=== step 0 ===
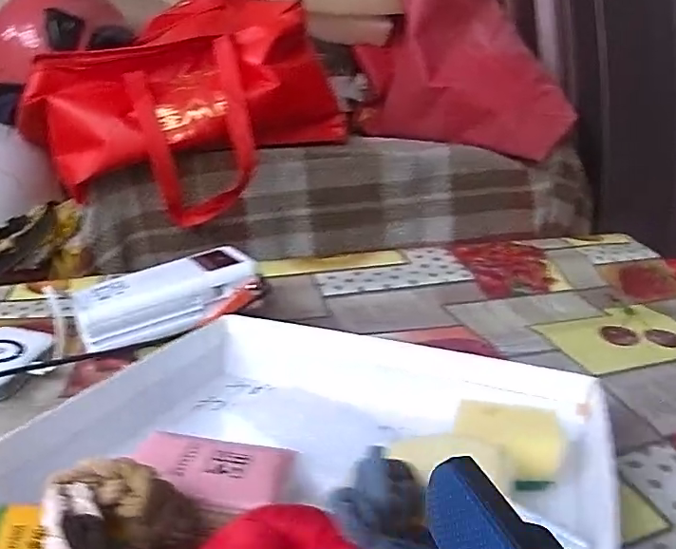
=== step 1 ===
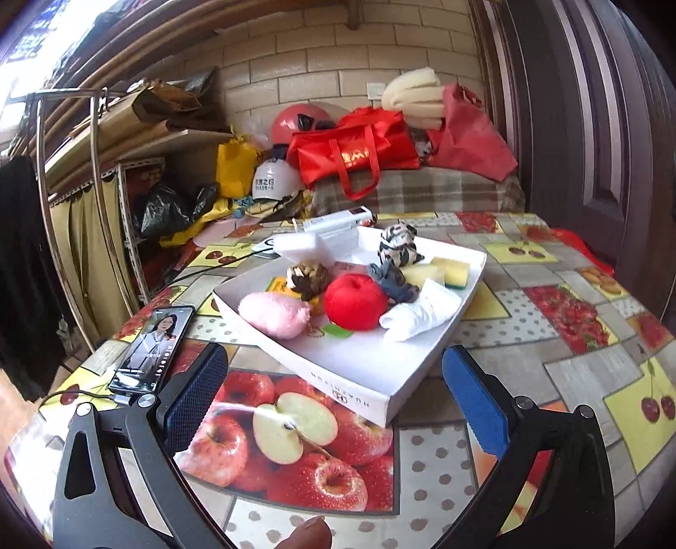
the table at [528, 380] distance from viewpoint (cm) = 17.7
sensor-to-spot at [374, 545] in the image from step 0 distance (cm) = 17.1
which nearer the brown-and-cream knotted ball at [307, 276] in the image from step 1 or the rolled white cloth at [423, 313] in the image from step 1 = rolled white cloth
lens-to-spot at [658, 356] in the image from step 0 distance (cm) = 42.6
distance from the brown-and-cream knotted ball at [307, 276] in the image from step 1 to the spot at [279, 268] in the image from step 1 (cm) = 8.6
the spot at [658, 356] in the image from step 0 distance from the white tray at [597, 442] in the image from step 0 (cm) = 21.4
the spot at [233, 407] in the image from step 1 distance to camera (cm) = 18.9
